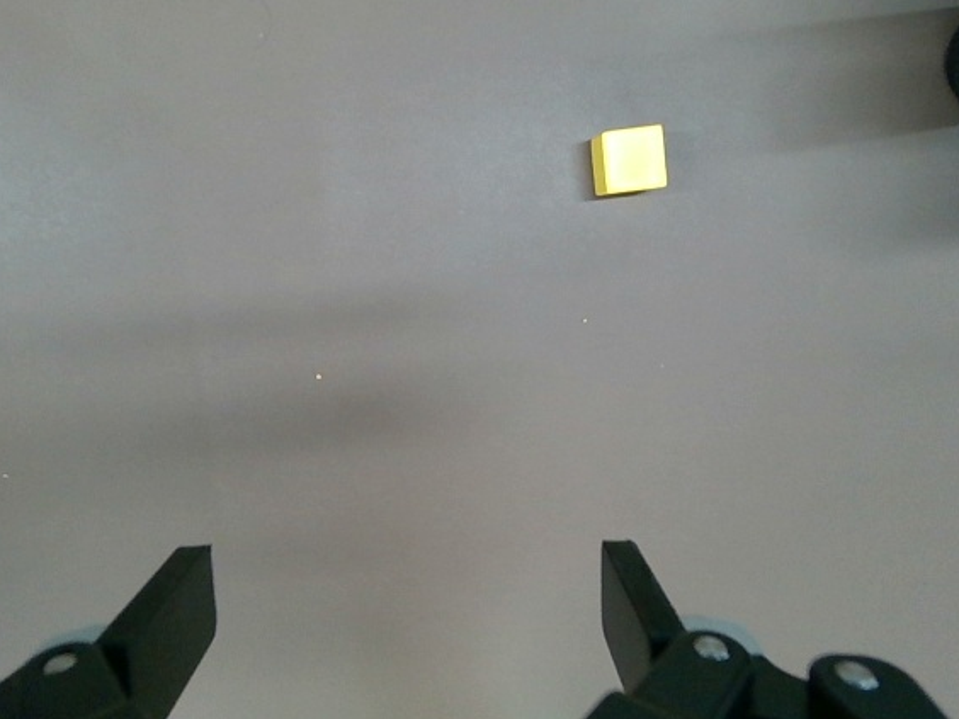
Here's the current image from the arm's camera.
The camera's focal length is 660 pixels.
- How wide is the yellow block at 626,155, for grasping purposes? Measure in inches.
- 2.2 inches
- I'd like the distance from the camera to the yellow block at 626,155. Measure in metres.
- 0.526 metres
